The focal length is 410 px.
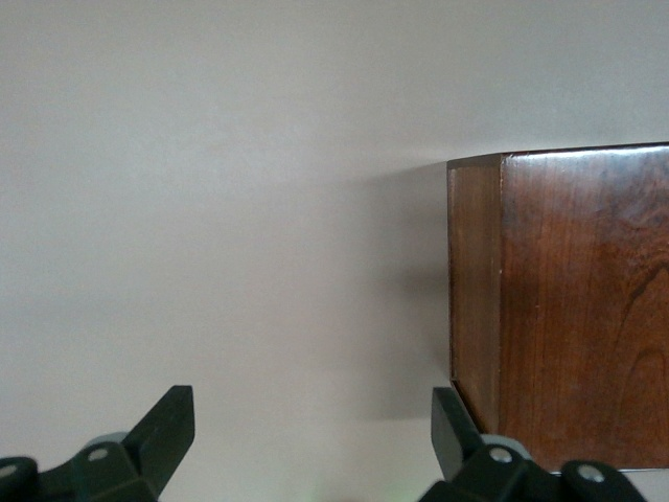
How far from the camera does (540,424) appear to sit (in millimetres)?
427

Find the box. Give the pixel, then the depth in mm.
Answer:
(574,302), 402 mm

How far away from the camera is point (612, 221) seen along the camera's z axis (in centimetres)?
38.6

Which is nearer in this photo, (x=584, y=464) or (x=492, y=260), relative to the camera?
(x=584, y=464)

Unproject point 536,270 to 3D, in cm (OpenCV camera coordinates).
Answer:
(19.6, 1.5, 39.6)

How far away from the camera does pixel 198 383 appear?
2.163ft

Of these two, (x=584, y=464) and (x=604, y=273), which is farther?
(x=604, y=273)

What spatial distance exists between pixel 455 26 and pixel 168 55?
401mm

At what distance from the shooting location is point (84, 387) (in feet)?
2.184

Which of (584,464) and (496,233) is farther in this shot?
(496,233)

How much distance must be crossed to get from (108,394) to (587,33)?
35.66 inches

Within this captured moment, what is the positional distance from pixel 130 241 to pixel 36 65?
10.92 inches

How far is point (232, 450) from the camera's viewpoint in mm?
681

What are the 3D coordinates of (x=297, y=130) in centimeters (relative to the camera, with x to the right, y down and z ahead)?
(-5.8, -18.0, 58.1)

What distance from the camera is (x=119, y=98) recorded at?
580 mm

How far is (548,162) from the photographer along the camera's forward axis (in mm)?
377

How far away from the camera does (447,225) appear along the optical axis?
0.600 m

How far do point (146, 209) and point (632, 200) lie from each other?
61.3 centimetres
